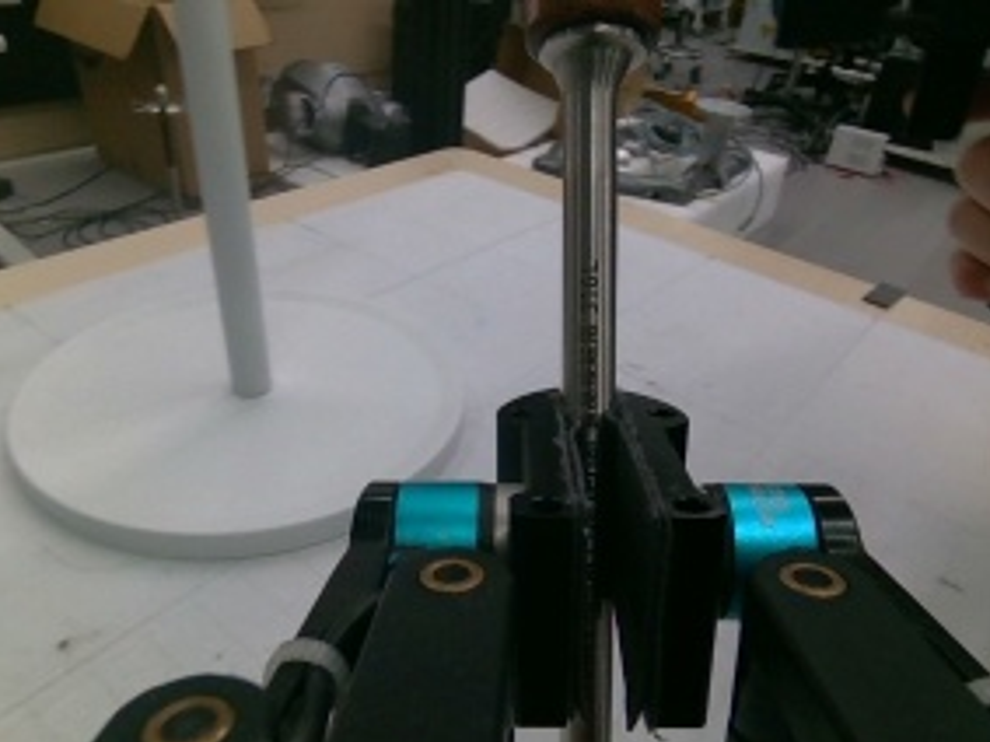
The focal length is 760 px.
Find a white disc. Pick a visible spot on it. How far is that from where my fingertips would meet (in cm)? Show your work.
Where the fingertips would meet: pixel (575, 470), depth ≈ 11.4 cm
White disc: pixel (183, 470), depth ≈ 31.7 cm
Forward = object depth − fingertip depth = 31.7 − 11.4 = 20.3 cm
Right of the fingertips ≈ -14.7 cm
Down from the fingertips ≈ 1.4 cm
Total distance = √(forward² + right² + down²) = √(20.3² + (-14.7)² + 1.4²) = 25.1 cm
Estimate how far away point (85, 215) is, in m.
2.070
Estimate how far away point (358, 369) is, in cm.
39.4
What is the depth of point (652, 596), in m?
0.078
